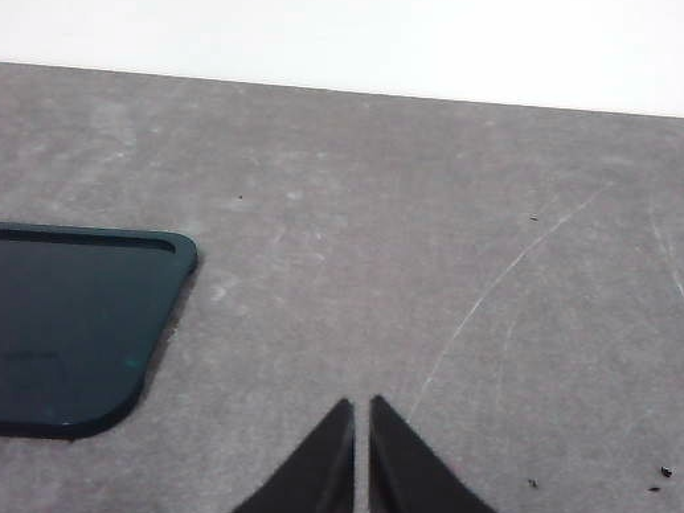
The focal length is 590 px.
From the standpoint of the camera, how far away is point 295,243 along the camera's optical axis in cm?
40.2

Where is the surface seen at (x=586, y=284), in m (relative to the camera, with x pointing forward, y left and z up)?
(0.385, -0.159, -0.019)

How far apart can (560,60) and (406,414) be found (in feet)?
1.76

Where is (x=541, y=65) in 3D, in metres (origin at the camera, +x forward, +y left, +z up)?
(0.675, -0.225, 0.215)

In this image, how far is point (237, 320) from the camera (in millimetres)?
329

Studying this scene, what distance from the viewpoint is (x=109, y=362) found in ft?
0.94

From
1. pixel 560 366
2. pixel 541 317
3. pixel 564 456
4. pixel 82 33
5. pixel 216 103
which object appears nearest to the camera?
pixel 564 456

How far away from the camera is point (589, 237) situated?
0.44 m

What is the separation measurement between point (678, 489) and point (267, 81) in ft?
1.94

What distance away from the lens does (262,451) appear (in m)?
0.25

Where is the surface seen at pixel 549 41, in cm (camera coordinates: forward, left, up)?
(66.2, -22.9, 23.7)

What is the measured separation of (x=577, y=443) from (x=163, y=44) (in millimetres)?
615

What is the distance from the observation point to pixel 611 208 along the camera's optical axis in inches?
19.05

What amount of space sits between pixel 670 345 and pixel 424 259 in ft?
0.50

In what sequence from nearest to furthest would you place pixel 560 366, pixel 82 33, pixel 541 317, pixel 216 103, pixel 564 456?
pixel 564 456 < pixel 560 366 < pixel 541 317 < pixel 216 103 < pixel 82 33

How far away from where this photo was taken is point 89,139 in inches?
20.75

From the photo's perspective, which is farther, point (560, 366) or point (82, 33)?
point (82, 33)

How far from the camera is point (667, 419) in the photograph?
286 millimetres

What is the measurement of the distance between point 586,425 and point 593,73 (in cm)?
51.7

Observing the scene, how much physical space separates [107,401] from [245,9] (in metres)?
0.52

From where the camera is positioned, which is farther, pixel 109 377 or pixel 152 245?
pixel 152 245

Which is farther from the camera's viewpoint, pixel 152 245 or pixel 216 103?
pixel 216 103

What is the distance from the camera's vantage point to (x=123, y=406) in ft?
0.87
